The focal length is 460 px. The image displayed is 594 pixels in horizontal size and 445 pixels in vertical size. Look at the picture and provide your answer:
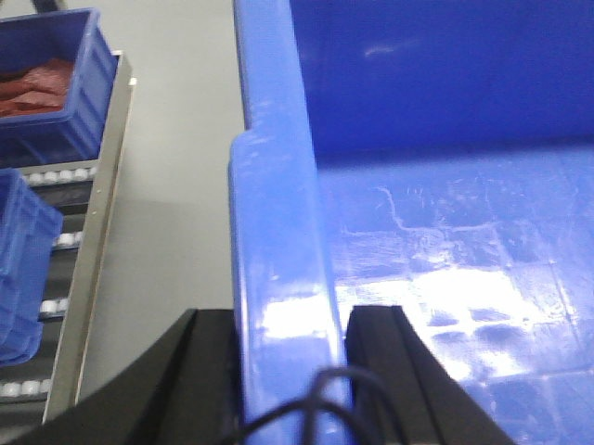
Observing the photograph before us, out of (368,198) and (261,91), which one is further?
(368,198)

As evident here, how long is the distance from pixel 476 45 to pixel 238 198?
0.196m

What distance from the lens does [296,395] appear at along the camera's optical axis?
100mm

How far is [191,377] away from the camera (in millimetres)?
88

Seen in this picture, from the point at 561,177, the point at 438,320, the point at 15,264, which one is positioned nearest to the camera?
the point at 438,320

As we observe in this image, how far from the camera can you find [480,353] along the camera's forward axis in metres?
0.271

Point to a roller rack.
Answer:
(98, 213)

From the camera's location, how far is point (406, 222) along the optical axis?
306mm

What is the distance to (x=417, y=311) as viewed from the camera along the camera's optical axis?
281 mm

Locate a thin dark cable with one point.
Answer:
(311, 413)

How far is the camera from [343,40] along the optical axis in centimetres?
24.0

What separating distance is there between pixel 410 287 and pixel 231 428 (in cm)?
21.2

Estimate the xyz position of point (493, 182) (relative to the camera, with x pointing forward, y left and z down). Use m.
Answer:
(0.323, -0.145, -0.015)

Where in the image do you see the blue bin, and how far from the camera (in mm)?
(278,231), 114 mm

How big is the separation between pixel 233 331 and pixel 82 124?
3.474 ft

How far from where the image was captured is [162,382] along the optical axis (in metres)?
0.081

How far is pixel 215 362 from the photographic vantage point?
0.304 feet

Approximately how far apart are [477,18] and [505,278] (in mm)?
159

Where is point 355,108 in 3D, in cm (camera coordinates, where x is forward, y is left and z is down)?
(29.1, -4.4, -6.0)

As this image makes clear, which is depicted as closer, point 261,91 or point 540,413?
point 261,91
